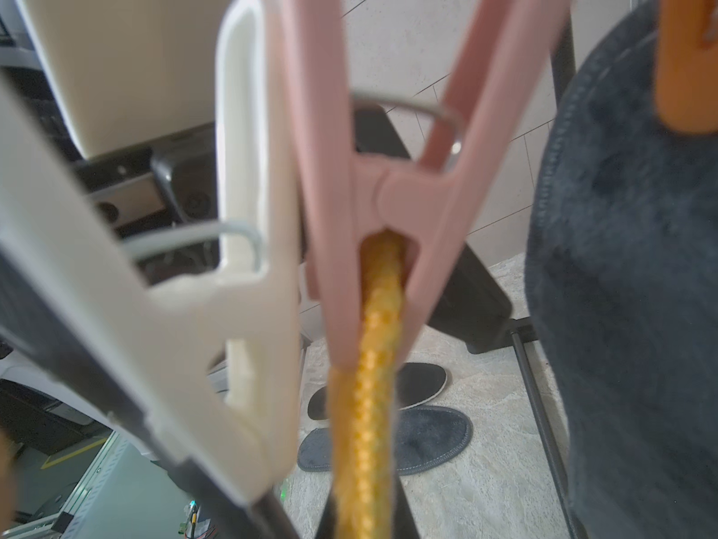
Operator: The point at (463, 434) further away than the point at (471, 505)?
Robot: yep
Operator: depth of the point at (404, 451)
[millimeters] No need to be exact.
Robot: roughly 385 mm
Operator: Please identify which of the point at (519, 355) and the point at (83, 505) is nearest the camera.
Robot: the point at (519, 355)
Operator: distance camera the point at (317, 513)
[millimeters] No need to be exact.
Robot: roughly 387 mm
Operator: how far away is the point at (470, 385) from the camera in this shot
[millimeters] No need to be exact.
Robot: roughly 417 mm
